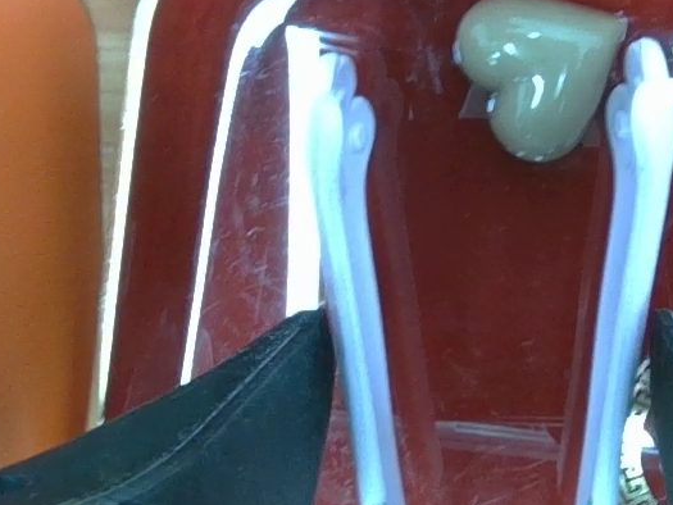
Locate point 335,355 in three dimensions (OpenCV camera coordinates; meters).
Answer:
(0.000, 0.018, 0.145)

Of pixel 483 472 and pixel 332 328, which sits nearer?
pixel 332 328

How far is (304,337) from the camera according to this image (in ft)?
0.438

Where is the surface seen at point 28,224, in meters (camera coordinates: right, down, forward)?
(-0.048, -0.004, 0.142)

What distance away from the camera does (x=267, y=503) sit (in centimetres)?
11.1

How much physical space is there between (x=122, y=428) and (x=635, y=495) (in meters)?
0.104

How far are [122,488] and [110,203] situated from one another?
0.096m

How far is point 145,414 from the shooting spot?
0.339ft

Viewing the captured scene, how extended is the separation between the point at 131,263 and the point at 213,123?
3.0cm

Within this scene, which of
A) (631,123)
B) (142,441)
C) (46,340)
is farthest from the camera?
(46,340)

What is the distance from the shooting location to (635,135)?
5.05 inches

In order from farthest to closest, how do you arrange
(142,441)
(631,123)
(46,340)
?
(46,340)
(631,123)
(142,441)

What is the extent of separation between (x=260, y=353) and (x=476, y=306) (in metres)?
0.048

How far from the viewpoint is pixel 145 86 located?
157 millimetres

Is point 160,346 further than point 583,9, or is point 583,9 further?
point 160,346

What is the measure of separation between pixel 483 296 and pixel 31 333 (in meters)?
0.077

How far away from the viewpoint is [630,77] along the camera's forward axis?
0.135 m

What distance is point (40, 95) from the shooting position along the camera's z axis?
14.2cm

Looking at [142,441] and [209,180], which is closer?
[142,441]

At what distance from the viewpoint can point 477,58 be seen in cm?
13.5

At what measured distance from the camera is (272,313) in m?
0.164

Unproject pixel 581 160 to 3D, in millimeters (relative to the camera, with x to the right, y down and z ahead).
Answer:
(44, -17, 144)

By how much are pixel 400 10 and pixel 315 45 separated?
1.6 centimetres
